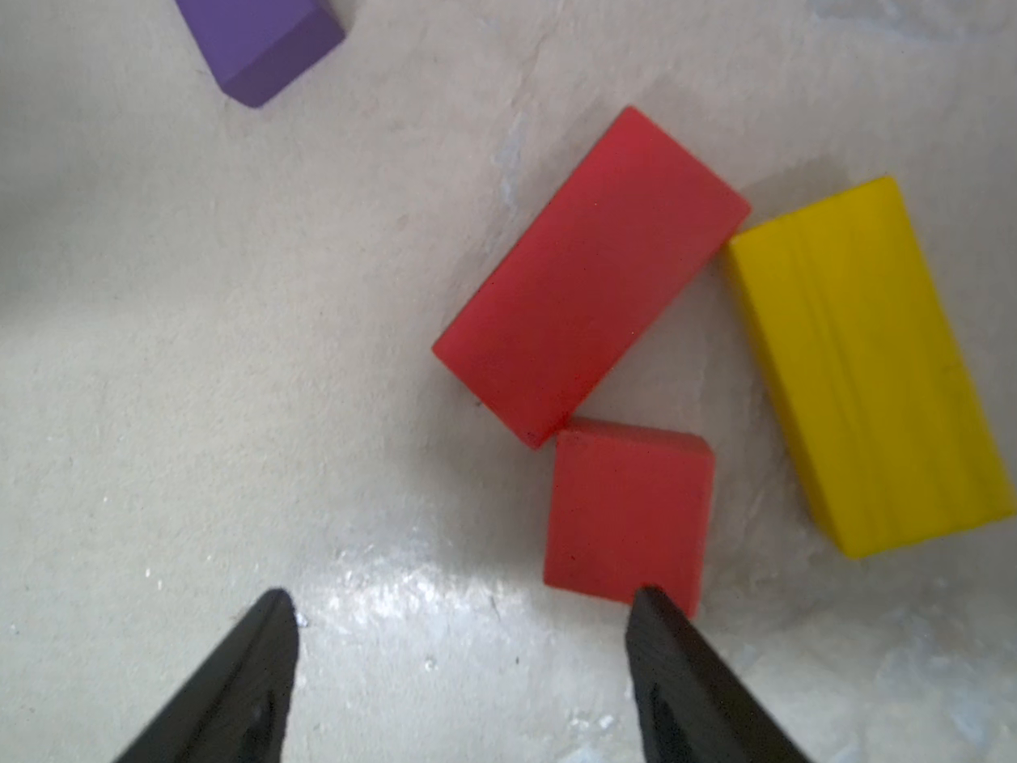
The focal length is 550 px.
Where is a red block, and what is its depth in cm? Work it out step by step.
Position in the image: (641, 215)
Edges: (486, 404), (691, 155)
Size in pixels = √((691 − 486)² + (404 − 155)²) = 323 px
Physical size ≈ 6.0 cm
Depth = focal length × physical size ÷ size in pixels = 550 × 6.0 ÷ 323 = 10.2 cm
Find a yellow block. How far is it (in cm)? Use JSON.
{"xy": [900, 468], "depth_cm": 9.9}
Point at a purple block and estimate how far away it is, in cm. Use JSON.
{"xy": [263, 23], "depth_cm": 12.2}
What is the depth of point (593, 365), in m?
0.109
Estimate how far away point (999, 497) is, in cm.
9.5
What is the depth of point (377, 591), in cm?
13.7
